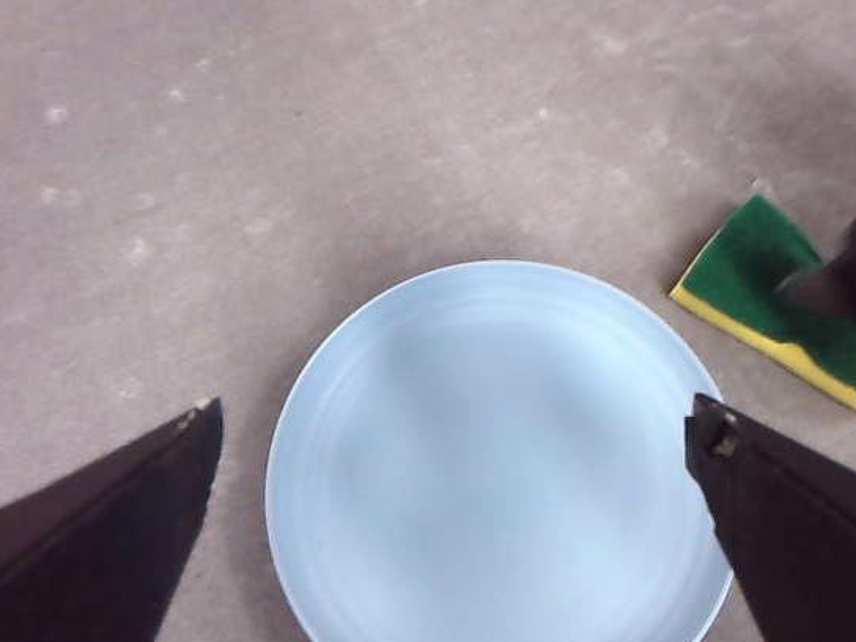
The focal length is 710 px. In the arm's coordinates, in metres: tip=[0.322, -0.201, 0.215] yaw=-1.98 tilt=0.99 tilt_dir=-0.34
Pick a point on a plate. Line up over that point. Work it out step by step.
Plate: pixel (480, 488)
Going straight down, the gripper lands at: (505, 625)
Offset right in the image: about -0.008 m
Offset up in the image: about 0.056 m
Image right, in the arm's axes = (cos(yaw), sin(yaw)) = (cos(-1.98), sin(-1.98)) = (-0.398, -0.917)
Image up, in the arm's axes = (-sin(yaw), cos(yaw)) = (0.917, -0.398)
Move = offset right * image right + offset up * image up = -0.008 * (-0.398, -0.917) + 0.056 * (0.917, -0.398) = (0.055, -0.015) m
Target = tip + move = (0.322, -0.201) + (0.055, -0.015) = (0.377, -0.216) m
Length of the move = sqrt(0.055^2 + (-0.015)^2) = 0.057 m
Lined up to begin with (within 0.02 m)? 0.057 >= 0.02, so no
